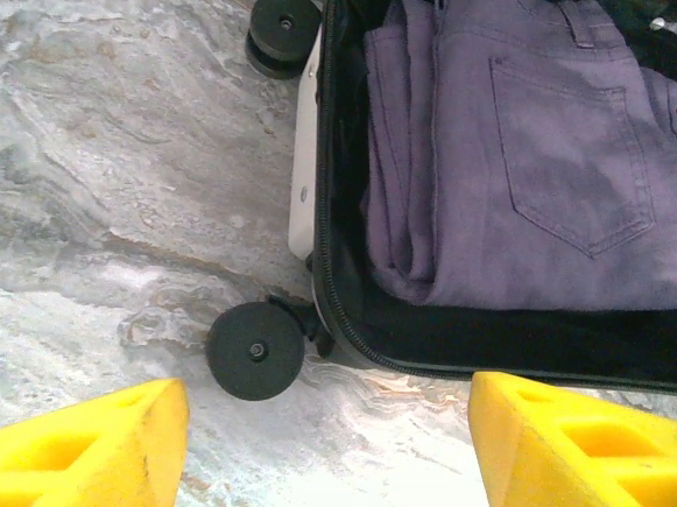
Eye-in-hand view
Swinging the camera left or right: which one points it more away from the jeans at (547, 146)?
Left
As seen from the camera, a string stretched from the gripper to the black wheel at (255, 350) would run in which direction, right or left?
Left
